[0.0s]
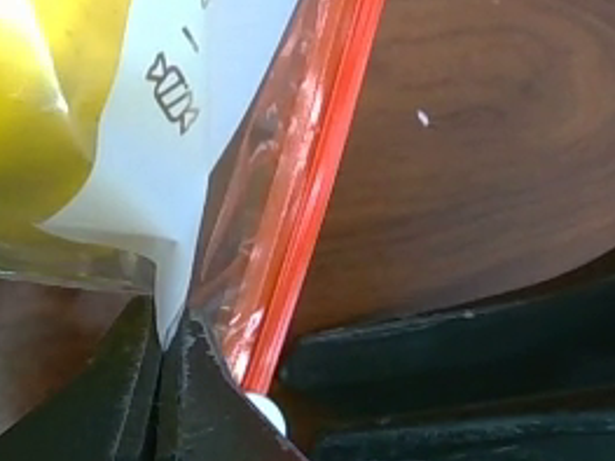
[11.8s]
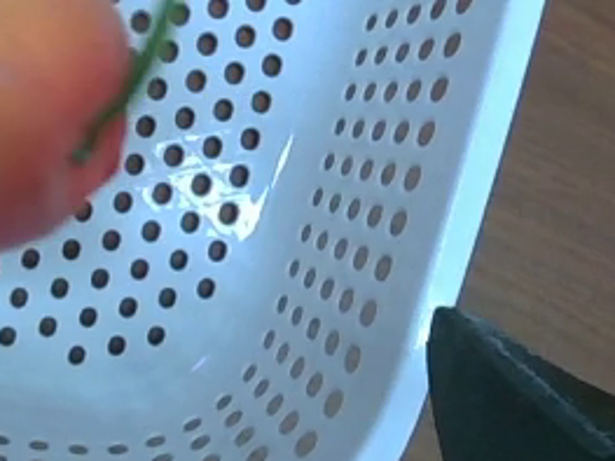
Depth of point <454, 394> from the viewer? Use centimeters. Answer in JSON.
{"result_cm": 14}

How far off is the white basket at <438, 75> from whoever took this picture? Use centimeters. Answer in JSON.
{"result_cm": 23}

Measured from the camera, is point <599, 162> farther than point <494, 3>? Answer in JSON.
{"result": true}

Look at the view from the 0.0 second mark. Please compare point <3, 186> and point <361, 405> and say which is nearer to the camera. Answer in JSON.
{"result": "point <3, 186>"}

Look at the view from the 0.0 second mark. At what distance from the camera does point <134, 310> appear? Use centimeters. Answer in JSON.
{"result_cm": 14}

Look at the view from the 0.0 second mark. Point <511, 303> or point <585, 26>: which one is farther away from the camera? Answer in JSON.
{"result": "point <585, 26>"}

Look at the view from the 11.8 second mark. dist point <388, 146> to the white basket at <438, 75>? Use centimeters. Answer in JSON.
{"result_cm": 2}

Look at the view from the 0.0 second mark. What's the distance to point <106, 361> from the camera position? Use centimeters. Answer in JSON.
{"result_cm": 11}

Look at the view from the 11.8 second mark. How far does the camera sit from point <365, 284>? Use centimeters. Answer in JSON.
{"result_cm": 23}

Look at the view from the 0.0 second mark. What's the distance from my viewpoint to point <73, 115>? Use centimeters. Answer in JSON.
{"result_cm": 11}

